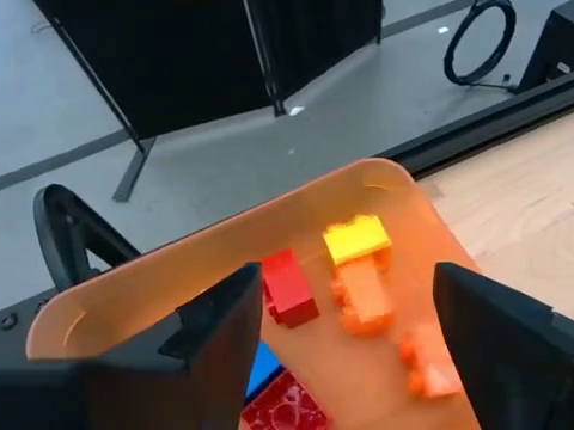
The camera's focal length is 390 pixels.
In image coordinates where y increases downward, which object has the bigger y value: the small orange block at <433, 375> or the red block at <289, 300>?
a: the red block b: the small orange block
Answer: b
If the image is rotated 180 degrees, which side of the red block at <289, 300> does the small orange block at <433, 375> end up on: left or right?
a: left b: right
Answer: a
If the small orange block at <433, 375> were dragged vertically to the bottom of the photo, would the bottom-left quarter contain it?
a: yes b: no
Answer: b
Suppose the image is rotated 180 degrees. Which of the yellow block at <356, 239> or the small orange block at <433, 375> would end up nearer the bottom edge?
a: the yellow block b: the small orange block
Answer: a
